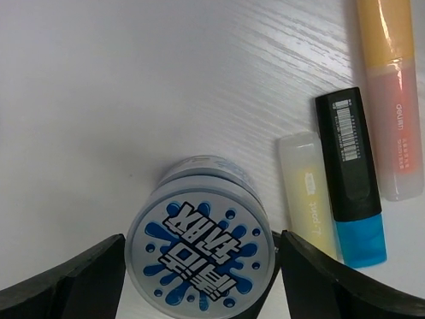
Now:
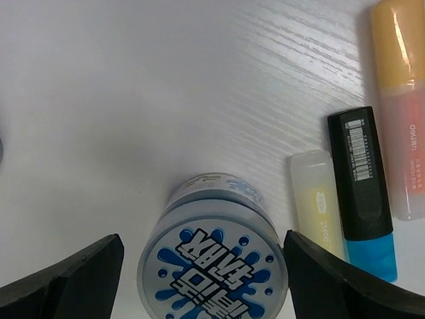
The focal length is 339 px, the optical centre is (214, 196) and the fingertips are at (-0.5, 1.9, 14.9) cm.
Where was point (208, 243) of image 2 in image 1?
[195, 216]
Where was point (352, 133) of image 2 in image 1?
[340, 114]
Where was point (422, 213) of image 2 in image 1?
[410, 193]
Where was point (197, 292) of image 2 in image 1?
[185, 267]
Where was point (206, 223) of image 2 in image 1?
[193, 196]
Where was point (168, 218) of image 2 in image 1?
[155, 194]
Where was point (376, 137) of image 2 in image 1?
[364, 117]
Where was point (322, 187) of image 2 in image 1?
[311, 168]
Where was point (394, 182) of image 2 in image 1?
[382, 162]
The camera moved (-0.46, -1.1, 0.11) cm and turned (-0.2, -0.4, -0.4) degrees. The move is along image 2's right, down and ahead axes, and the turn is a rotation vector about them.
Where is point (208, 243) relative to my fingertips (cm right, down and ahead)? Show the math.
In image 1: (195, 216)
Lens distortion: small
Corrected for the turn = (195, 216) rotated by (0.2, 0.4, 0.4) degrees = (197, 215)
Shift in y = 215 - 243 = -28 px
Pixels from centre = 215 - 196 = 19 px
Depth = (focal length · move down - pixels from centre · move ahead) / shift = (339 · (-1.1) - 19 · 0.11) / (-28) = (-372.9 - 2.09) / (-28) = -374.99 / (-28) = 13.4 cm
Right of the camera = (x - centre x) · depth / focal length = (208 - 214) · 13.4 / 339 = -0.2 cm
Down from the camera = (y - centre y) · depth / focal length = (243 - 196) · 13.4 / 339 = 1.9 cm
Offset = (right, down, depth) - fingertips = (-0.2, 1.9, 13.4) - (-0.5, 1.9, 14.9) = (0.3, 0.0, -1.5) cm
Would the fingertips close on that exact spot? maybe
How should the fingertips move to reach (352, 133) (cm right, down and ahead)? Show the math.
In image 1: (340, 114)
Lens distortion: small
Corrected for the turn = (340, 114) rotated by (0.2, 0.4, 0.4) degrees = (343, 113)
Shift in y = 113 - 133 = -20 px
Pixels from centre = 113 - 196 = -83 px
Depth = (focal length · move down - pixels from centre · move ahead) / shift = (339 · (-1.1) - (-83) · 0.11) / (-20) = (-372.9 - (-9.13)) / (-20) = -363.77 / (-20) = 18.2 cm
Right of the camera = (x - centre x) · depth / focal length = (352 - 214) · 18.2 / 339 = 7.4 cm
Down from the camera = (y - centre y) · depth / focal length = (133 - 196) · 18.2 / 339 = -3.4 cm
Offset = (right, down, depth) - fingertips = (7.4, -3.4, 18.2) - (-0.5, 1.9, 14.9) = (7.9, -5.3, 3.3) cm
Would the fingertips close on that exact spot? no
